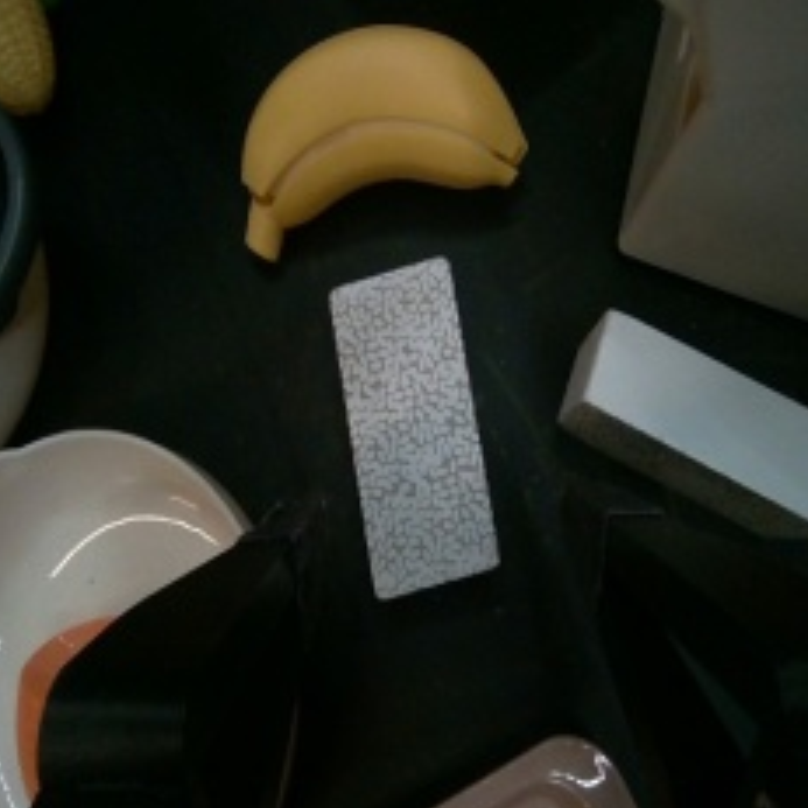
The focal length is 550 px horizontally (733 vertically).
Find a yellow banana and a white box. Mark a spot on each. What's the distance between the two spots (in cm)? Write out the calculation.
Yellow banana: at (390, 131), depth ≈ 16.7 cm
White box: at (722, 417), depth ≈ 14.3 cm
Gap in the image plane ≈ 11.1 cm
Depth gap = 16.7 - 14.3 = 2.4 cm
Distance = √(gap in the image plane² + depth gap²) = √(11.1² + 2.4²) = 11.4 cm
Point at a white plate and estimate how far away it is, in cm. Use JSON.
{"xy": [92, 557], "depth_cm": 17.9}
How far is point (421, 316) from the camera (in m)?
0.16
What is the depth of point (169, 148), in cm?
20.5
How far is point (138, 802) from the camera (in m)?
0.07
